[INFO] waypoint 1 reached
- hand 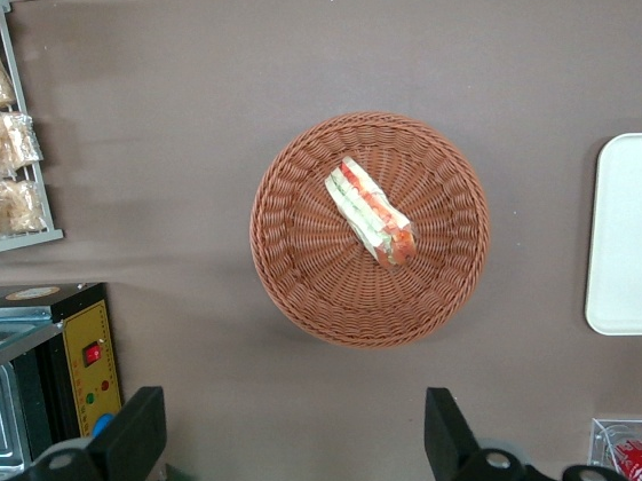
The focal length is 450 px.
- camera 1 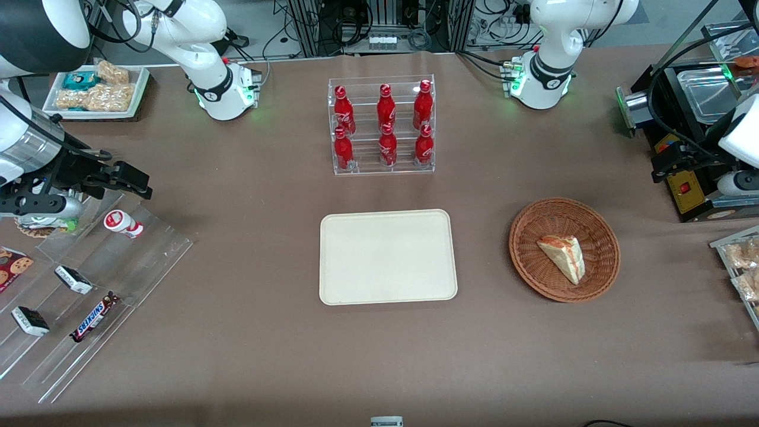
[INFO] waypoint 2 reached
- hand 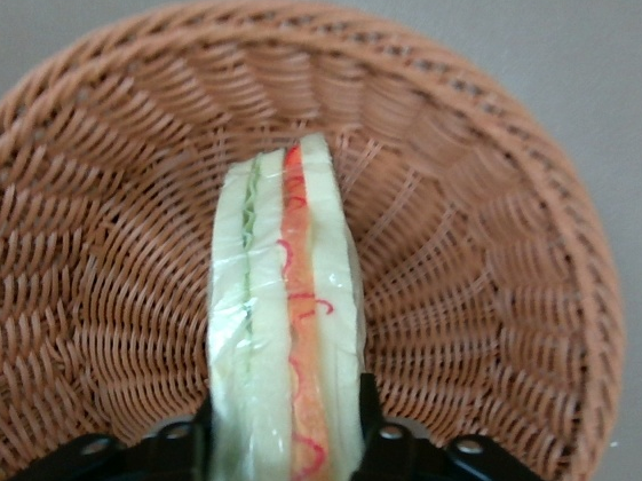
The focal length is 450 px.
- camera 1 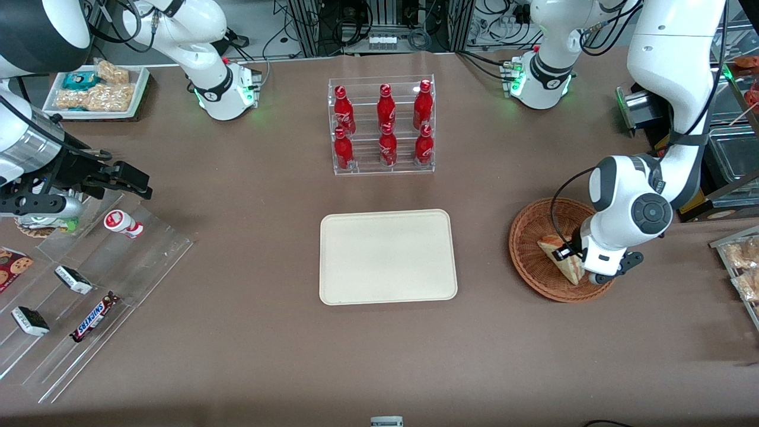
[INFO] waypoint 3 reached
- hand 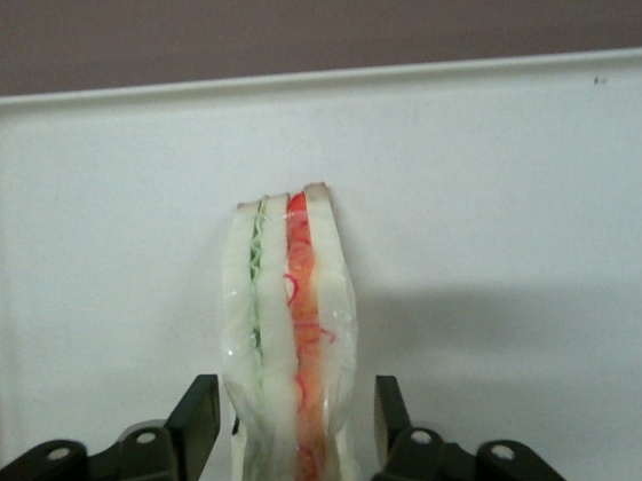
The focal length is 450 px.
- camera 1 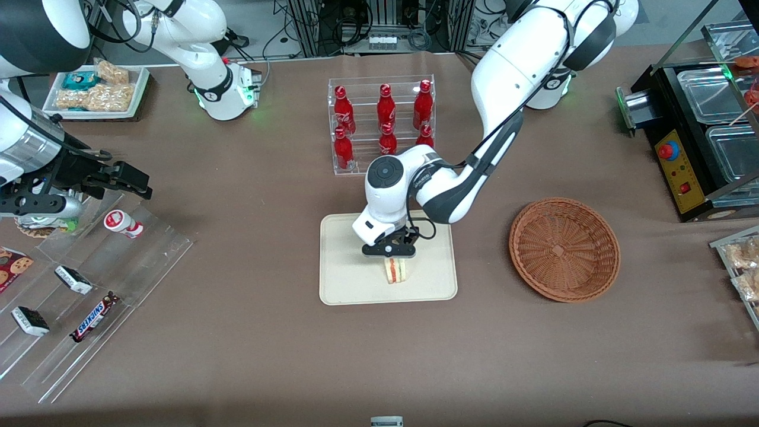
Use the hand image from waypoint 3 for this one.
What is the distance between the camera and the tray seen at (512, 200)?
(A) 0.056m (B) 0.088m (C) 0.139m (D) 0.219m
D
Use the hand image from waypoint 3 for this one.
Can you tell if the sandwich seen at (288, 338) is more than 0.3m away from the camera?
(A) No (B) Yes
A
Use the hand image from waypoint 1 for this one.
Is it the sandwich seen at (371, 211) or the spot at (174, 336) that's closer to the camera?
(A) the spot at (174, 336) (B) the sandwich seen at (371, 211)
B
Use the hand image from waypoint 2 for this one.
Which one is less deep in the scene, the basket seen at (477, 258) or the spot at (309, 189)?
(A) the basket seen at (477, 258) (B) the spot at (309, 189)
B
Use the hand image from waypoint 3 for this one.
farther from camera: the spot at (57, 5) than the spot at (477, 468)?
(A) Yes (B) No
A
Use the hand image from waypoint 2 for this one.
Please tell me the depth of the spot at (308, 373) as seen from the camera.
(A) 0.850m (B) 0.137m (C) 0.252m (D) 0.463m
B
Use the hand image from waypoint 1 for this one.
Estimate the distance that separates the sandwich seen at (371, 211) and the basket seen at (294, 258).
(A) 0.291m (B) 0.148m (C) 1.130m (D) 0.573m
B
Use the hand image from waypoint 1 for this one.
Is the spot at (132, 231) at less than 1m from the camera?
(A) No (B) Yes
B
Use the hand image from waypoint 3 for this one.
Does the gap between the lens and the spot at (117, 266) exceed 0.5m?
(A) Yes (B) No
B
